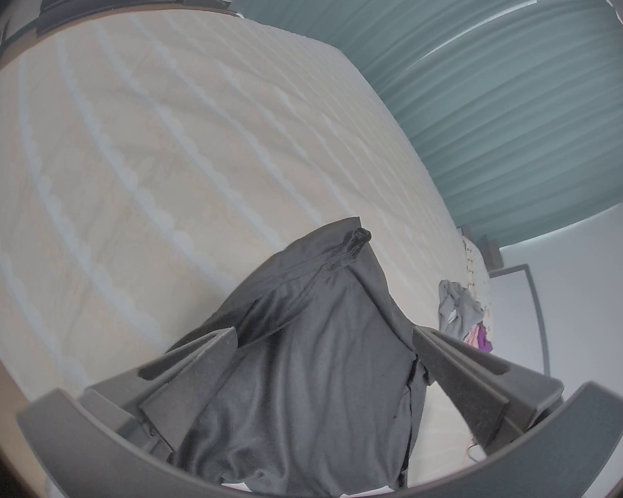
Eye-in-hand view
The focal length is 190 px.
| farther from lens, pixel <336, 263> or pixel <431, 74> | pixel <431, 74> |
| pixel <439, 198> distance from pixel <336, 263> (mm) | 1073 |
| pixel <439, 198> depth (mm) | 987 |
| d_depth(pixel <371, 208>, pixel <277, 276>) (mm) | 180 |
| distance from camera to pixel <372, 200> (mm) | 403 |
| 3D distance between pixel <240, 89> and pixel <431, 74> (mm) | 1353 |
| distance between pixel <372, 200> and pixel <371, 208> (mm) | 26 |
